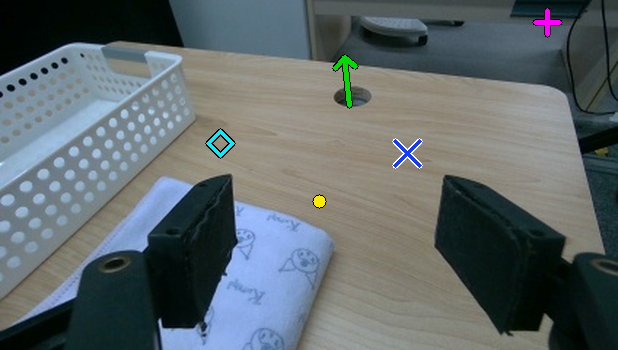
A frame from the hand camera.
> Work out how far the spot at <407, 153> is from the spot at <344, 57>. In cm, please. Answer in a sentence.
A straight line from the spot at <407, 153> to the spot at <344, 57> would be 153.6 cm long.
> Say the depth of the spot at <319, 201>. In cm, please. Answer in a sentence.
Relative to the camera, the spot at <319, 201> sits at a depth of 29.9 cm.
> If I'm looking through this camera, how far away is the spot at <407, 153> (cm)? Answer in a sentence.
Looking through the camera, the spot at <407, 153> is about 33.3 cm away.
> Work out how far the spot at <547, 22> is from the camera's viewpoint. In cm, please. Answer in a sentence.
The distance between the lens and the spot at <547, 22> is 111.0 cm.
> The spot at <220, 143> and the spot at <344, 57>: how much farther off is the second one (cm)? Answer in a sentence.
From the viewpoint, the spot at <344, 57> is farther than the spot at <220, 143> by approximately 135.9 cm.
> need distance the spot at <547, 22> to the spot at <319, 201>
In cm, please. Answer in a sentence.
As the crow flies, the spot at <547, 22> to the spot at <319, 201> is 129.2 cm.
